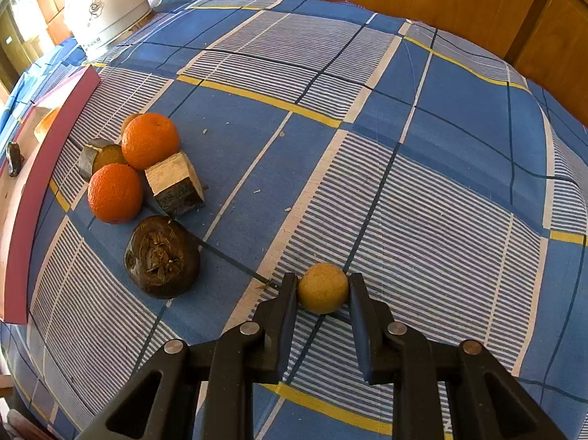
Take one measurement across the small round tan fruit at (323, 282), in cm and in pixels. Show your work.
True size ≈ 2.4 cm
Edge pixels: (323, 262), (323, 314)
Size in the image = 314 - 262 = 52 px
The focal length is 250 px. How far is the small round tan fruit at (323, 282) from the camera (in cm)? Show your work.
Distance from the camera = focal length × true size / size in the image = 250 × 2.4 / 52 = 11.5 cm
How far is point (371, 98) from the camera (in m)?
0.17
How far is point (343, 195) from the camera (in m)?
0.14
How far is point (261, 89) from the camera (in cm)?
17.7
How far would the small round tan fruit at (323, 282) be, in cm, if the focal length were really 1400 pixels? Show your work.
Distance from the camera = focal length × true size / size in the image = 1400 × 2.4 / 52 = 64.6 cm
